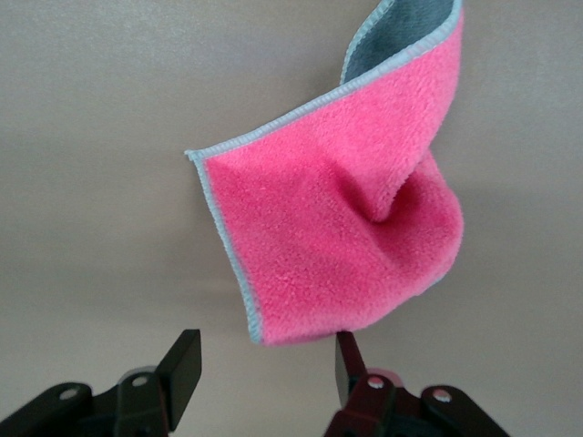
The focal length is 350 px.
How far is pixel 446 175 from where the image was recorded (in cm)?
22.0

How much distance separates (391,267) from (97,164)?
0.565ft

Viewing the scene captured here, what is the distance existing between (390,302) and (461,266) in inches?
4.35

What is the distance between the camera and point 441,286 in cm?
24.3

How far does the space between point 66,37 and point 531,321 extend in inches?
13.72

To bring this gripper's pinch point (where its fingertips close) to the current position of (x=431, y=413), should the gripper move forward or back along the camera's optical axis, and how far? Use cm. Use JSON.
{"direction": "back", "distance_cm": 6.5}

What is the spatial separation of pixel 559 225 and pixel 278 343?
0.701ft

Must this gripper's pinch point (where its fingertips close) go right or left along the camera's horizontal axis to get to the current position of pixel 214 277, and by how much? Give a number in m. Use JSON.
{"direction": "left", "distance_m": 0.041}

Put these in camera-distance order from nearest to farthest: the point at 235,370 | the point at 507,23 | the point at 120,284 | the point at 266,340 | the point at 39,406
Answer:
the point at 39,406 → the point at 266,340 → the point at 507,23 → the point at 120,284 → the point at 235,370

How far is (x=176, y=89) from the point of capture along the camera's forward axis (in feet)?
0.637

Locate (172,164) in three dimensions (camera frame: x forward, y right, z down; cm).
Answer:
(20.6, -7.1, -3.3)

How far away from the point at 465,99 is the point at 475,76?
1.4 centimetres

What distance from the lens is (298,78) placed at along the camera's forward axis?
0.648ft

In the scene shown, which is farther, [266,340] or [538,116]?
[538,116]

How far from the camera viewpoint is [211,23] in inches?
7.30

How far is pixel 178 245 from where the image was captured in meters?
0.221

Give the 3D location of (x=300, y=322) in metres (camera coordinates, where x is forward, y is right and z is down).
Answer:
(0.143, 0.003, 0.042)

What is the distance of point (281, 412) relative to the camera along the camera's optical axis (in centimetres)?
26.6

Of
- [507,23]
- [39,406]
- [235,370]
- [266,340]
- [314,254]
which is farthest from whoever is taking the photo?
[235,370]

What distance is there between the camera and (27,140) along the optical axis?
196 millimetres

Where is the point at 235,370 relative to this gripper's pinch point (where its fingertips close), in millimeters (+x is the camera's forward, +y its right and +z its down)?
(88, -31, 49)

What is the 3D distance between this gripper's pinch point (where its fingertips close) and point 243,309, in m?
0.078

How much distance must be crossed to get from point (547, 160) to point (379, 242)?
0.136 m

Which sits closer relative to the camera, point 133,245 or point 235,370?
point 133,245

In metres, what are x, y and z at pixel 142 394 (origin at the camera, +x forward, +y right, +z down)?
(0.106, -0.046, 0.053)

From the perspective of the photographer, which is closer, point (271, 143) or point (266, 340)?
point (266, 340)

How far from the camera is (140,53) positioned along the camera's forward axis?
18.7 cm
